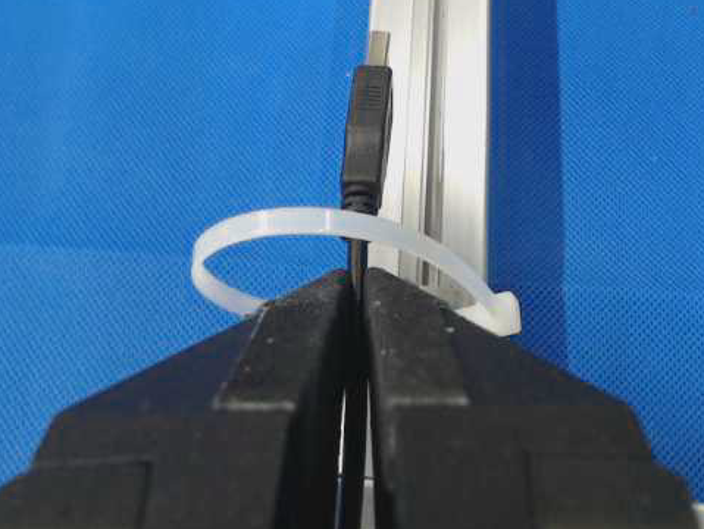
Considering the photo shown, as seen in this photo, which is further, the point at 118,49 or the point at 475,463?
the point at 118,49

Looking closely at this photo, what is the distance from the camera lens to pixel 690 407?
212 millimetres

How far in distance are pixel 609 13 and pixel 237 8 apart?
101 millimetres

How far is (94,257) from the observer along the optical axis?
226mm

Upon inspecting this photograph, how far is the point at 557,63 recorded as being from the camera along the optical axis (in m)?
0.250

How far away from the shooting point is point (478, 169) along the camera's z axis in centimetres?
20.8

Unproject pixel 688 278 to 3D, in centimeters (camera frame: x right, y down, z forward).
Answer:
(7.9, 0.3, 22.5)

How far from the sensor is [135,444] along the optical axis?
75 mm

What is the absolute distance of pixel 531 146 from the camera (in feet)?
0.787

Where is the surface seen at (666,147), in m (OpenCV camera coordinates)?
(0.079, -0.030, 0.240)

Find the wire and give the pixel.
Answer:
[366, 131]

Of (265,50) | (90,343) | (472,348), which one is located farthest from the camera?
(265,50)

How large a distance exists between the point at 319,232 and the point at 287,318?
0.041 m

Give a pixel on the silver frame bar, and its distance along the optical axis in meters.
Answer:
(450, 65), 0.221 meters

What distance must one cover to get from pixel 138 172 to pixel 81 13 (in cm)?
5.3

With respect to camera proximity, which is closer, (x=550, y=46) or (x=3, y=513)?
(x=3, y=513)

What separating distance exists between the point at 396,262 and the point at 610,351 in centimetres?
5.7

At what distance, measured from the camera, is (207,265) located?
225 millimetres

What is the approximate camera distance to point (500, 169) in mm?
237
